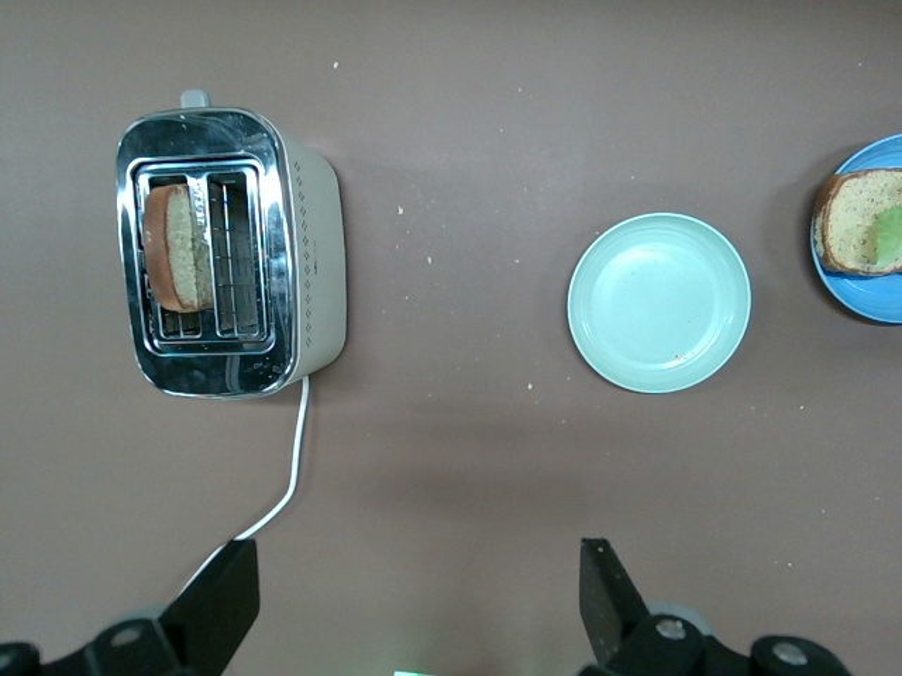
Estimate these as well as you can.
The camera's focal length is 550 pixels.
Question: So between the slice and the silver toaster, which one is the smaller item in reality?
Answer: The slice

Question: Toward the plate seen at x=658, y=299: must the silver toaster shift left or right in the frame?
Answer: Right

Question: What displacement of the plate seen at x=658, y=299, in camera-frame left/right, up/down and forward/back, would make it coincide with the slice seen at x=176, y=252? Answer in inches.
Answer: Left by 17.6 inches, up by 0.9 inches, back by 7.0 inches

Question: To get the plate seen at x=658, y=299 onto the silver toaster, is the required image direction down or up?
Answer: Up

